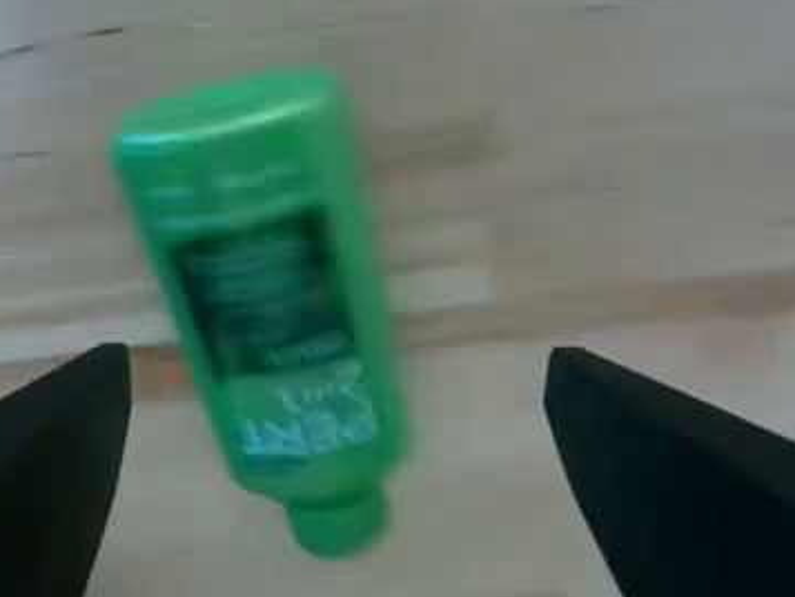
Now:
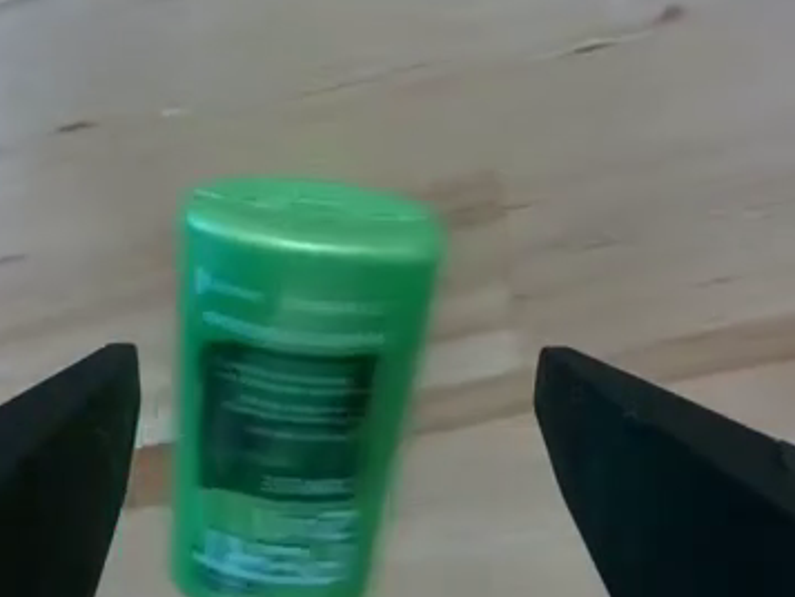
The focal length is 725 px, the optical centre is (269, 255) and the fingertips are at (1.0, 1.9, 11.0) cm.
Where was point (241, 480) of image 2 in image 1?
[251, 362]
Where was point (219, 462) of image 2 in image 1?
[226, 353]
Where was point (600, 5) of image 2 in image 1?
out of view
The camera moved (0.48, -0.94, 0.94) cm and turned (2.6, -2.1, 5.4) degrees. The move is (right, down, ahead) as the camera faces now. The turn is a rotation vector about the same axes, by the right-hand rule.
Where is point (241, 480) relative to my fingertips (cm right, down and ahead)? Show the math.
In image 1: (251, 362)
Lens distortion: small
With the camera's turn undone = (251, 362) rotated by (-2.6, 2.1, -5.4) degrees = (289, 396)
Parallax in y = 396 - 480 = -84 px
Pixels from centre = 396 - 255 = 141 px
Depth = (focal length * move down - pixels from centre * move ahead) / parallax = (725 * (-0.94) - 141 * 0.94) / (-84) = (-681.5 - 132.54) / (-84) = -814.04 / (-84) = 9.7 cm
Right of the camera = (x - centre x) * depth / focal length = (241 - 269) * 9.7 / 725 = -0.4 cm
Down from the camera = (y - centre y) * depth / focal length = (480 - 255) * 9.7 / 725 = 3.0 cm
Offset = (right, down, depth) - fingertips = (-0.4, 3.0, 9.7) - (1.0, 1.9, 11.0) = (-1.4, 1.1, -1.3) cm
Between the fingers? yes
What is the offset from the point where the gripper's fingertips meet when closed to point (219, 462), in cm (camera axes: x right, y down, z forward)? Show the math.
In image 1: (226, 353)
Lens distortion: small
With the camera's turn undone = (226, 353) rotated by (-2.6, 2.1, -5.4) degrees = (263, 389)
Parallax in y = 389 - 462 = -73 px
Pixels from centre = 389 - 255 = 134 px
Depth = (focal length * move down - pixels from centre * move ahead) / parallax = (725 * (-0.94) - 134 * 0.94) / (-73) = (-681.5 - 125.96) / (-73) = -807.46 / (-73) = 11.1 cm
Right of the camera = (x - centre x) * depth / focal length = (219 - 269) * 11.1 / 725 = -0.8 cm
Down from the camera = (y - centre y) * depth / focal length = (462 - 255) * 11.1 / 725 = 3.2 cm
Offset = (right, down, depth) - fingertips = (-0.8, 3.2, 11.1) - (1.0, 1.9, 11.0) = (-1.8, 1.3, 0.1) cm
Between the fingers? maybe
